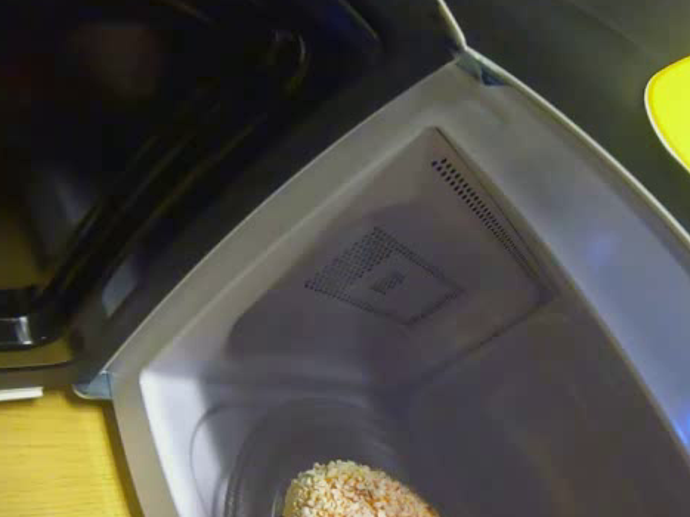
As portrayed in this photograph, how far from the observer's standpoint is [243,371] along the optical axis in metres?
0.237

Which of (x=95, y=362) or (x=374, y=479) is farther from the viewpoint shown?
(x=95, y=362)

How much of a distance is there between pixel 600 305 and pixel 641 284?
0.039ft

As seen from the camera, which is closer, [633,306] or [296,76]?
[633,306]

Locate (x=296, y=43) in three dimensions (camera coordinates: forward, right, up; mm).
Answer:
(121, -15, 70)

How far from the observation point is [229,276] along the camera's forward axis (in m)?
0.186

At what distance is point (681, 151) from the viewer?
0.417 meters

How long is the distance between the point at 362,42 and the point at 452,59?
3.9 centimetres

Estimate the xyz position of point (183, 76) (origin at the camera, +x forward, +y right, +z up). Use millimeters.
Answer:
(120, -45, 61)

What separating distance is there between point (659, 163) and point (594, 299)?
0.461 meters

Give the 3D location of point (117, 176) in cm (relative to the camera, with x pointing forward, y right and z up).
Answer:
(14.1, -7.4, 3.4)

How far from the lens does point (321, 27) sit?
11.7cm

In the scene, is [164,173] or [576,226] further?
[164,173]

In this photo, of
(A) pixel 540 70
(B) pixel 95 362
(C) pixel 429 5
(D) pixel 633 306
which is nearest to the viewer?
(D) pixel 633 306

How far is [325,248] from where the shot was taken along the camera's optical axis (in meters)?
0.202

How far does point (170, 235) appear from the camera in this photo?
0.163 m

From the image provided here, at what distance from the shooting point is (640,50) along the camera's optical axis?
0.481 meters

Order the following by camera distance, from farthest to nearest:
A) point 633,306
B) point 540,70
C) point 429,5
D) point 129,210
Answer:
point 540,70, point 129,210, point 429,5, point 633,306

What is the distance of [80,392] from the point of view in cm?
19.8

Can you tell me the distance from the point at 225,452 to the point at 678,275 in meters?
0.209

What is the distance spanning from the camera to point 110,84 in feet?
0.367

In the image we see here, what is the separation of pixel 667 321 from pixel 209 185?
0.141 m

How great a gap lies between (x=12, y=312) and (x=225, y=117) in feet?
0.392
